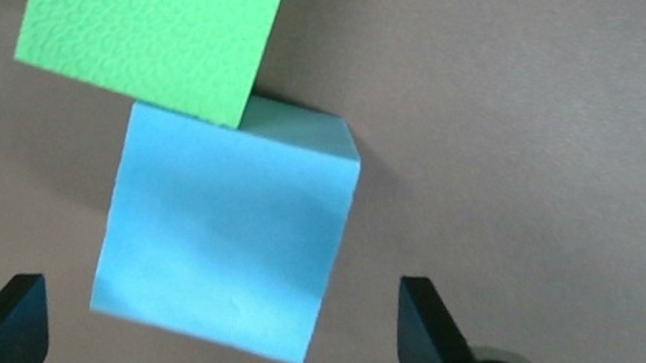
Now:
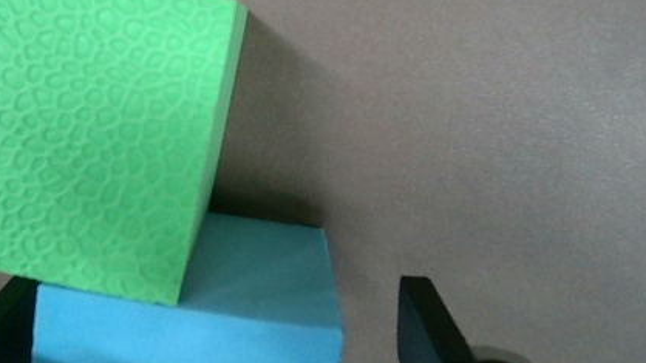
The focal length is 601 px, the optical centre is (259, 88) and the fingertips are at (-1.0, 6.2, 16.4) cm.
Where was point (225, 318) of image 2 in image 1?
[270, 143]
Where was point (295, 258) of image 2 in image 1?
[324, 127]
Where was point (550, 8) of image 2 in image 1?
out of view
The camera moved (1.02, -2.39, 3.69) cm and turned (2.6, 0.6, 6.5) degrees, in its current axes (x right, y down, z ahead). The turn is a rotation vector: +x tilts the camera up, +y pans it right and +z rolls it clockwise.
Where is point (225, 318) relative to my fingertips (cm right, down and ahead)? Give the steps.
Match in image 1: (270, 143)
Lens distortion: small
Corrected for the turn = (270, 143) rotated by (-2.6, -0.6, -6.5) degrees = (271, 169)
Disparity in y = 169 - 318 = -149 px
Pixels from centre = 169 - 88 = 81 px
Depth = (focal length * move down - pixels from centre * move ahead) / disparity = (601 * (-2.39) - 81 * 3.69) / (-149) = (-1436.39 - 298.89) / (-149) = -1735.28 / (-149) = 11.6 cm
Right of the camera = (x - centre x) * depth / focal length = (225 - 259) * 11.6 / 601 = -0.7 cm
Down from the camera = (y - centre y) * depth / focal length = (318 - 88) * 11.6 / 601 = 4.4 cm
Offset = (right, down, depth) - fingertips = (-0.7, 4.4, 11.6) - (-1.0, 6.2, 16.4) = (0.3, -1.8, -4.8) cm
Between the fingers? no
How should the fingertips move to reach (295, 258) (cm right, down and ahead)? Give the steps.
Match in image 1: (324, 127)
Lens distortion: small
Corrected for the turn = (324, 127) rotated by (-2.6, -0.6, -6.5) degrees = (323, 147)
Disparity in y = 147 - 258 = -111 px
Pixels from centre = 147 - 88 = 59 px
Depth = (focal length * move down - pixels from centre * move ahead) / disparity = (601 * (-2.39) - 59 * 3.69) / (-111) = (-1436.39 - 217.71) / (-111) = -1654.1 / (-111) = 14.9 cm
Right of the camera = (x - centre x) * depth / focal length = (295 - 259) * 14.9 / 601 = 0.9 cm
Down from the camera = (y - centre y) * depth / focal length = (258 - 88) * 14.9 / 601 = 4.2 cm
Offset = (right, down, depth) - fingertips = (0.9, 4.2, 14.9) - (-1.0, 6.2, 16.4) = (1.9, -2.0, -1.5) cm
Between the fingers? no
